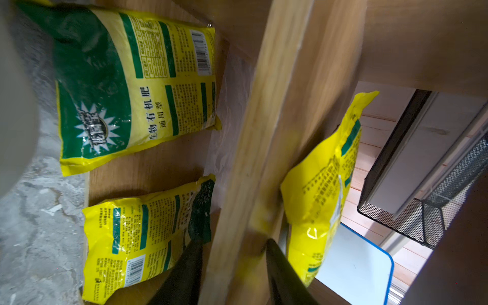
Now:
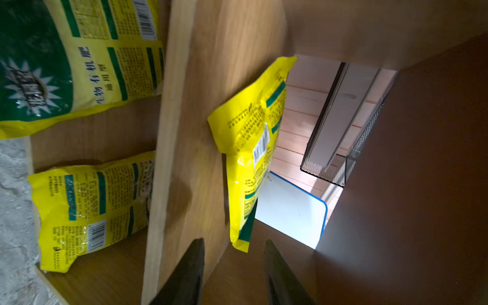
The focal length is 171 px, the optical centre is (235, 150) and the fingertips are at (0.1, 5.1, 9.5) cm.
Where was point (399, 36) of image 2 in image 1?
out of view
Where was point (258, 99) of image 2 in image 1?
[334, 148]
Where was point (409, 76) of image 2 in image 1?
out of view
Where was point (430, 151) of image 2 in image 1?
out of view
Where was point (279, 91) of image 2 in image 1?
[354, 133]
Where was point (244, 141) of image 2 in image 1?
[319, 208]
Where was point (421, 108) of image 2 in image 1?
out of view
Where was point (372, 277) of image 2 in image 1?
out of view
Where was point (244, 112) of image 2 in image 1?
[322, 171]
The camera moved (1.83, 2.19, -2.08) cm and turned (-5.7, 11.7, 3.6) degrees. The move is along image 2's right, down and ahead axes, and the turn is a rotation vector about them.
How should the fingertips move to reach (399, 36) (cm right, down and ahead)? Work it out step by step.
In image 1: out of view, so can't triangulate
Depth ≈ 15.3 cm
Right of the camera ≈ 14.8 cm
Down from the camera ≈ -9.6 cm
From the fingertips = (right, down, depth) − fingertips = (14.8, -9.6, 15.3) − (0.1, 5.1, 9.5) = (14.7, -14.7, 5.8) cm
Between the fingers? no
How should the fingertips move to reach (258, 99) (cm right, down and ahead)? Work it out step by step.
In image 1: (334, 148)
Lens distortion: small
Without the rotation = (334, 148) rotated by (5.7, -11.7, -3.6) degrees = (292, 127)
Shift in x = 292 − 258 = 34 px
Pixels from centre = 292 − 235 = 57 px
Depth = (focal length × move right − pixels from centre × move ahead) / shift = (171 × 1.83 − 57 × (-2.08)) / 34 = (312.93 − (-118.56)) / 34 = 431.49 / 34 = 12.7 cm
Right of the camera ≈ 1.7 cm
Down from the camera ≈ -3.6 cm
From the fingertips = (right, down, depth) − fingertips = (1.7, -3.6, 12.7) − (0.1, 5.1, 9.5) = (1.6, -8.7, 3.2) cm
Between the fingers? no
